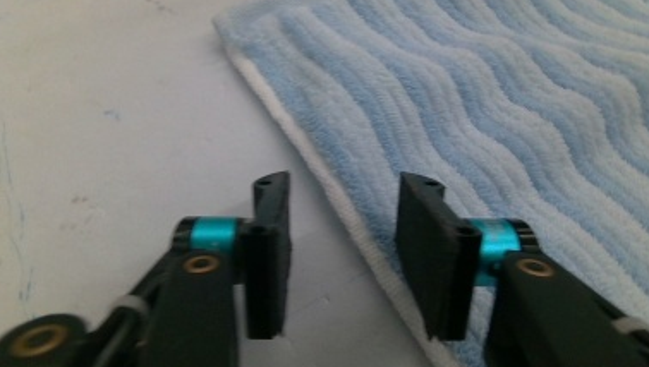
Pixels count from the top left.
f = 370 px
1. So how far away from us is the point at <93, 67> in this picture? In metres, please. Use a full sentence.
In camera coordinates, the point at <93, 67> has a depth of 0.142 m.
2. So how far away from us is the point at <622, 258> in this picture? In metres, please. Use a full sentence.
In camera coordinates, the point at <622, 258> has a depth of 0.117 m.
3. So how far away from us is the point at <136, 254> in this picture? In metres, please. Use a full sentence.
In camera coordinates, the point at <136, 254> has a depth of 0.105 m.
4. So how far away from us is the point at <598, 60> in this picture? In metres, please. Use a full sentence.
In camera coordinates, the point at <598, 60> has a depth of 0.156 m.
